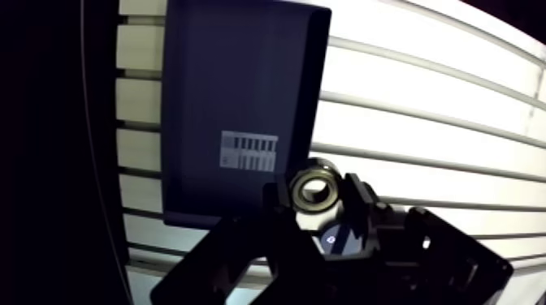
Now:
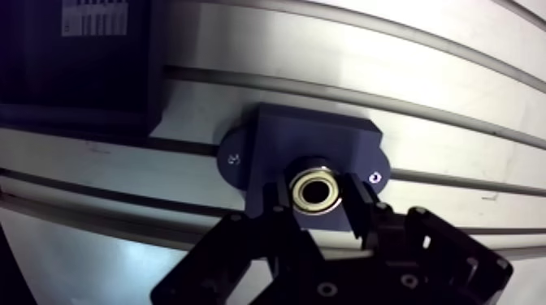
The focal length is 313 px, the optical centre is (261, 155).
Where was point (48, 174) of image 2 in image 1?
[186, 249]
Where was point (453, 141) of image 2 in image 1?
[452, 216]
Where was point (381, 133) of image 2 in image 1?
hidden
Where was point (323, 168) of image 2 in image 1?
moved
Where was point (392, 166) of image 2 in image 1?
hidden
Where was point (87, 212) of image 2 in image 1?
hidden
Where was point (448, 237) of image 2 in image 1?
on the gripper
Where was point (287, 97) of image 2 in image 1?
hidden
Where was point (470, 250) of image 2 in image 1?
on the gripper
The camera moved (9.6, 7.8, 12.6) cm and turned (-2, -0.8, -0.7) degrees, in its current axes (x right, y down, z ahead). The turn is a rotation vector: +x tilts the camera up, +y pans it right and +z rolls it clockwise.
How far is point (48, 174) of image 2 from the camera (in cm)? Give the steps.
Same point in image 1: (186, 249)
Lens distortion: too large to triangulate
Depth ≈ 21.7 cm
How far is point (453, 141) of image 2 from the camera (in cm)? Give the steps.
Same point in image 1: (452, 216)
Lens distortion: too large to triangulate
Depth ≈ 20.3 cm
